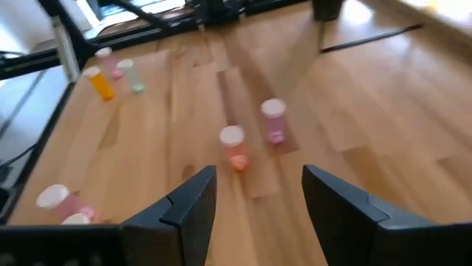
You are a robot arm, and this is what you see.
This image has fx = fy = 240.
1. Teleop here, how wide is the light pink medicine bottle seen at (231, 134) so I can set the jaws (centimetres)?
Somewhere near 2.3 cm.
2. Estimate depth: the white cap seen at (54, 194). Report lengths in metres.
Approximately 0.258 m.
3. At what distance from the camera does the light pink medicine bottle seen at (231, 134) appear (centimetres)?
It's about 27.2 cm away.
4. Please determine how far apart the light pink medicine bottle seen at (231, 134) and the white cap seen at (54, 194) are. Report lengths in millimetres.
Looks like 204 mm.
